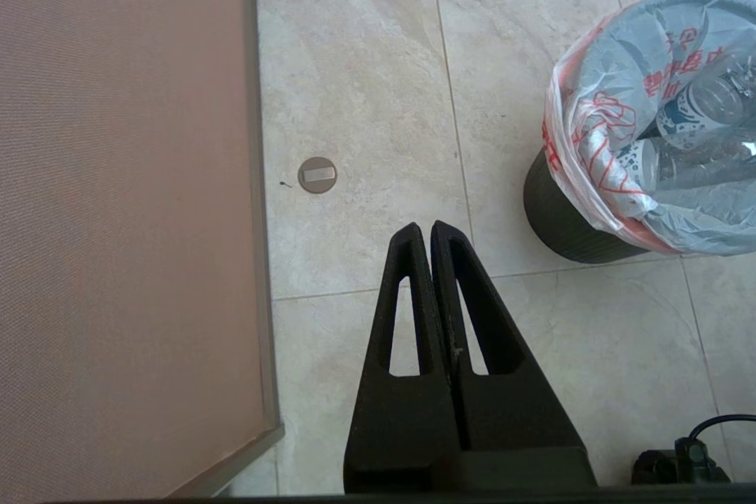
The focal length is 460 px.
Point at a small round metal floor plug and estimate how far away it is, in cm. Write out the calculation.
Position in the image: (316, 170)
Edge pixels: (298, 175), (337, 175)
Apparent span = 337 − 298 = 39 px
True span ≈ 5.9 cm
Depth = focal length × true span / apparent span = 460 × 5.9 / 39 = 69.6 cm
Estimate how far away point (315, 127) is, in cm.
72.1
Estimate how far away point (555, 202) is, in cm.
55.1
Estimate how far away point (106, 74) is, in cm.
37.4
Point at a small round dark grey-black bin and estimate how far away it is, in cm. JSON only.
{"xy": [583, 243], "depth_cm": 57.8}
